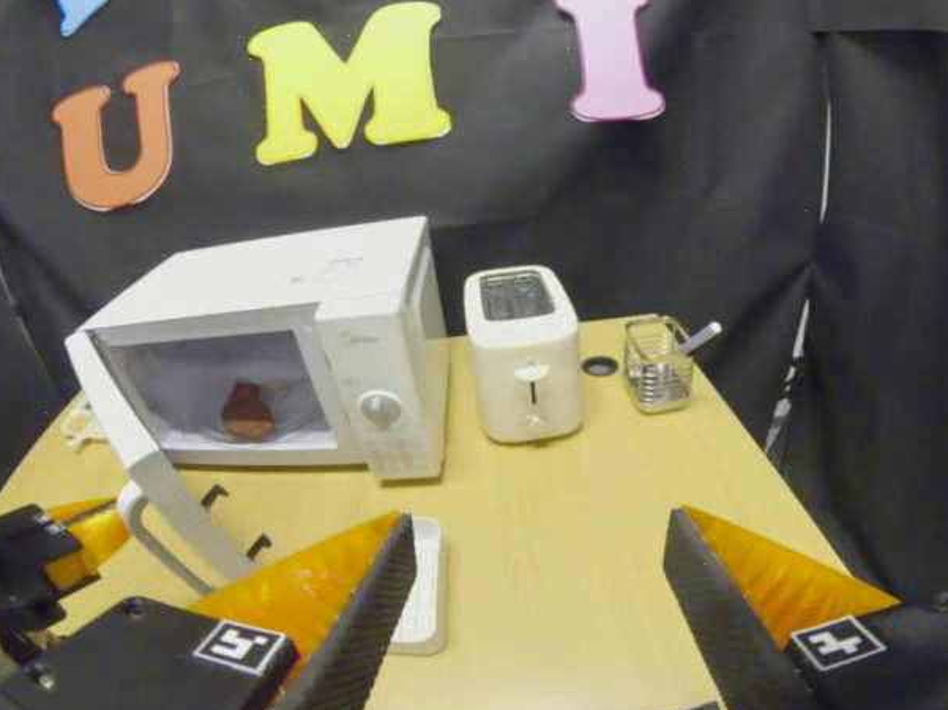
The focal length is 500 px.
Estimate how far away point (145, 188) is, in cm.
71.7
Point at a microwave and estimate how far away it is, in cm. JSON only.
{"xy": [300, 314], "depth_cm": 44.7}
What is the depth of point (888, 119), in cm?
61.5
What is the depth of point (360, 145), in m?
0.809
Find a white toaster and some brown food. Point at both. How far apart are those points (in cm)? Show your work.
White toaster: pixel (524, 369), depth ≈ 54.5 cm
Brown food: pixel (243, 417), depth ≈ 57.3 cm
Offset across the image ≈ 37.1 cm
Depth offset = 57.3 - 54.5 = 2.8 cm
Total distance = √(offset across the image² + depth offset²) = √(37.1² + 2.8²) = 37.2 cm
